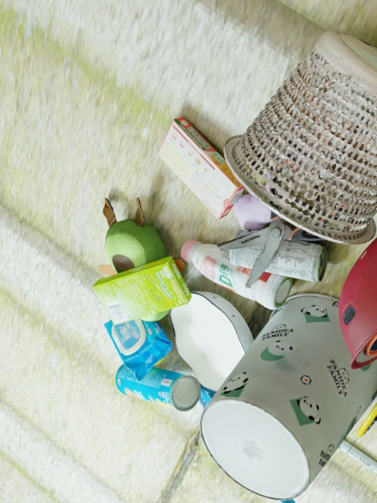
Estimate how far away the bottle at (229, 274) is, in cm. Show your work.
Edge pixels: (181, 248), (288, 296)
True size across the line of sight ≈ 19.6 cm
Size in the image = √((288 - 181)² + (296 - 248)²) = 117 px
Focal length ≈ 640 px
Depth = focal length × true size / size in the image = 640 × 19.6 / 117 = 107.2 cm
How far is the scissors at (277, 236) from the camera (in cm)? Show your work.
Edge pixels: (217, 248), (325, 248)
True size across the line of sight ≈ 16.0 cm
Size in the image = 325 - 217 = 108 px
Depth = focal length × true size / size in the image = 640 × 16.0 / 108 = 94.8 cm
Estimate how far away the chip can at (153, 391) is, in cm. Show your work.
Edge pixels: (116, 372), (200, 397)
True size across the line of sight ≈ 17.4 cm
Size in the image = √((200 - 116)² + (397 - 372)²) = 88 px
Depth = focal length × true size / size in the image = 640 × 17.4 / 88 = 126.5 cm
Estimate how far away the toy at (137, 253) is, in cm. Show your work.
Edge pixels: (104, 202), (168, 311)
True size across the line of sight ≈ 23.0 cm
Size in the image = √((168 - 104)² + (311 - 202)²) = 126 px
Depth = focal length × true size / size in the image = 640 × 23.0 / 126 = 116.8 cm
